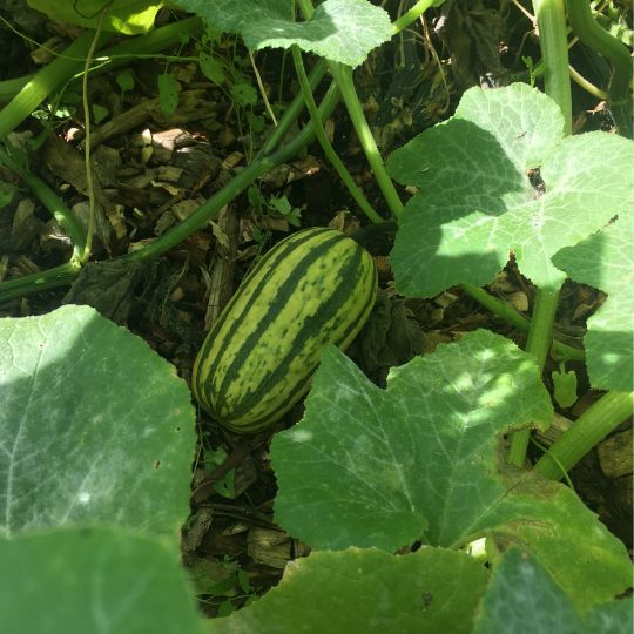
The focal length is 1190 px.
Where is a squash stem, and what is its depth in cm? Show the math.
Position in the image: (326, 141)
Endpoints: (291, 47), (373, 221)
Apparent size = sqrt((373 - 291)^2 + (221 - 47)^2) = 192 px
Actual size: about 15.7 cm
Depth = focal length * actual size / apparent size = 1190 * 15.7 / 192 = 97.3 cm
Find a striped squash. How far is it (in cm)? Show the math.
Position in the image: (283, 326)
Endpoints: (213, 416), (351, 240)
Apparent size = sqrt((351 - 213)^2 + (416 - 240)^2) = 224 px
Actual size: about 17.6 cm
Depth = focal length * actual size / apparent size = 1190 * 17.6 / 224 = 93.5 cm
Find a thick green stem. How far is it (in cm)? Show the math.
Position in the image: (539, 353)
Endpoints: (516, 464), (548, 290)
Apparent size = sqrt((548 - 516)^2 + (464 - 290)^2) = 177 px
Actual size: about 13.3 cm
Depth = focal length * actual size / apparent size = 1190 * 13.3 / 177 = 89.4 cm
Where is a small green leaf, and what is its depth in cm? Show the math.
Position in the image: (619, 305)
Endpoints: (616, 390), (633, 188)
Apparent size = sqrt((633 - 616)^2 + (390 - 188)^2) = 203 px
Actual size: about 13.3 cm
Depth = focal length * actual size / apparent size = 1190 * 13.3 / 203 = 78.0 cm
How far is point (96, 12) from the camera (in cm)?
94.4
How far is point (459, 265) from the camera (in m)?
0.831
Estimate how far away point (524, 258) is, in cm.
81.7
